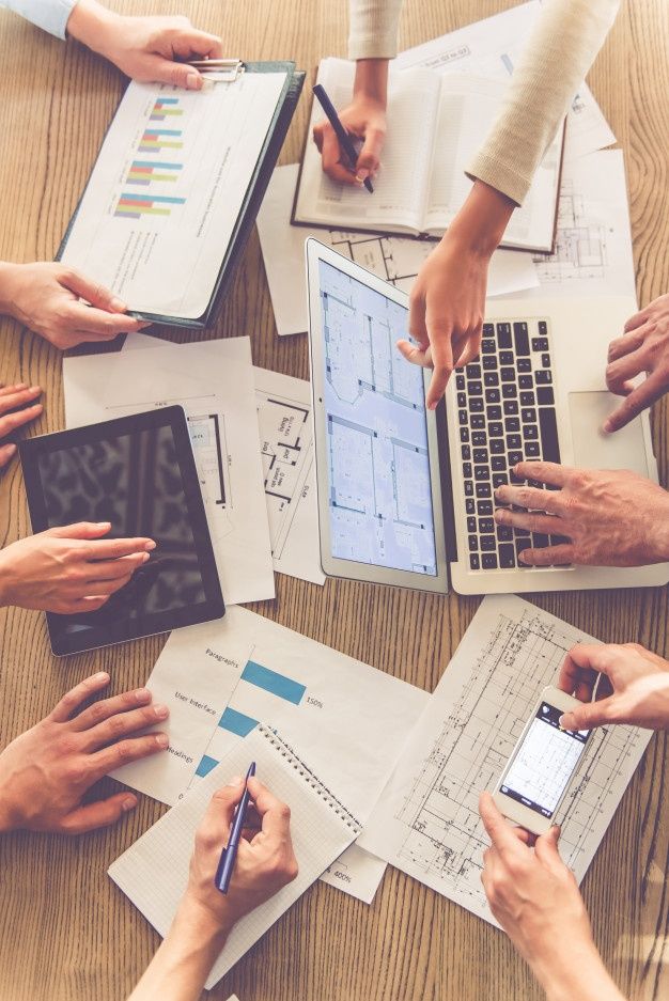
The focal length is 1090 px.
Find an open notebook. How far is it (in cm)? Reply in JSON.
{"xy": [422, 161], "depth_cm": 103.8}
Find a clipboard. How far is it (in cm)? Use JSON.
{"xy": [249, 194], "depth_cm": 98.9}
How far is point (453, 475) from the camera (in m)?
0.98
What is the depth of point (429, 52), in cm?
107.3
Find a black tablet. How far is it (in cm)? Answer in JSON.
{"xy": [135, 505], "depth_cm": 100.0}
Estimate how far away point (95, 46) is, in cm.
106.8
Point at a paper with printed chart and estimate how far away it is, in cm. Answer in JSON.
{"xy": [481, 753], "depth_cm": 97.0}
